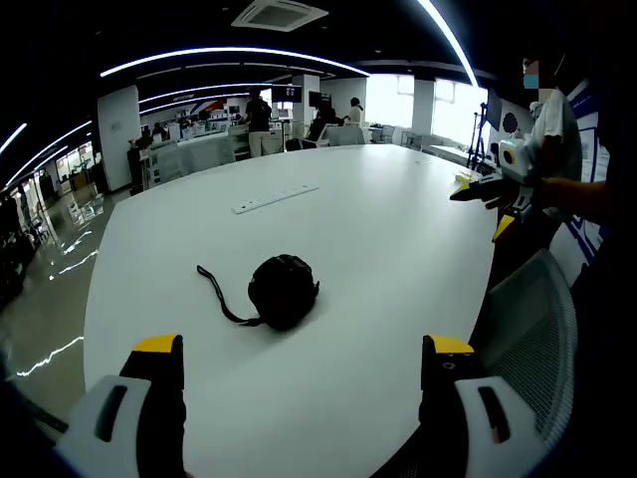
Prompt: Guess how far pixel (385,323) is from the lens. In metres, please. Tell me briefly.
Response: Pixel (385,323) sits 0.274 m from the camera.

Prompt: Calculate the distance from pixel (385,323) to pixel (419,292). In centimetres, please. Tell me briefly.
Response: The real-world distance between pixel (385,323) and pixel (419,292) is approximately 9.6 cm.

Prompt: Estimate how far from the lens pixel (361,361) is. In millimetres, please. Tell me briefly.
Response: Seen from the camera, pixel (361,361) lies at a depth of 226 mm.

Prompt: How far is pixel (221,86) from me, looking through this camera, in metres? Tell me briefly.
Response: In this image, the depth of pixel (221,86) is roughly 4.741 m.

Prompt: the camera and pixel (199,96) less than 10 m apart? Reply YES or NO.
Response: YES

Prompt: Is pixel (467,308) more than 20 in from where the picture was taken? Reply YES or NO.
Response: NO

